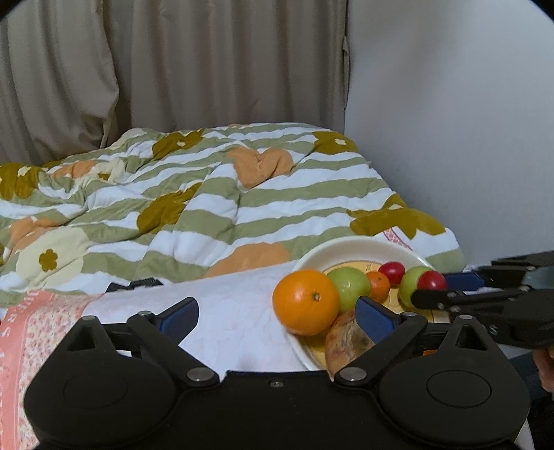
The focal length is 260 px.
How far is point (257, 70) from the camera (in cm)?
106.1
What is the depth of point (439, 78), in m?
0.574
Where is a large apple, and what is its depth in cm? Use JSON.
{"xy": [408, 285], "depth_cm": 25.5}
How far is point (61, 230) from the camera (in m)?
0.556
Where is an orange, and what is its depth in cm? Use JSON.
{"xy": [306, 300], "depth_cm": 20.3}
